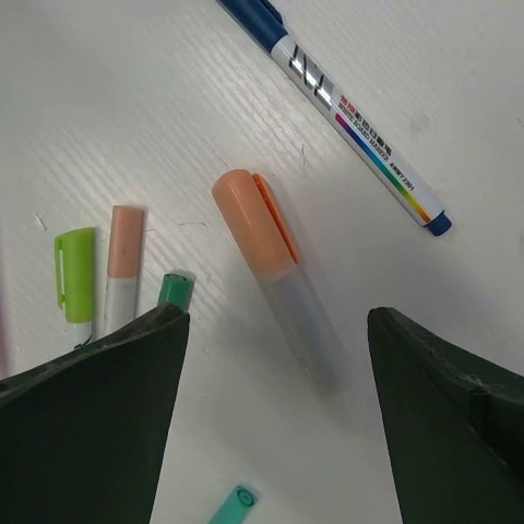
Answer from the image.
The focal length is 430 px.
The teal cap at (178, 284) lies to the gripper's left.
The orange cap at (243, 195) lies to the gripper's left.
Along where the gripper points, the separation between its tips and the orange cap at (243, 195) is 0.04 meters.
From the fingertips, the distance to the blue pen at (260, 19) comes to 0.11 meters.
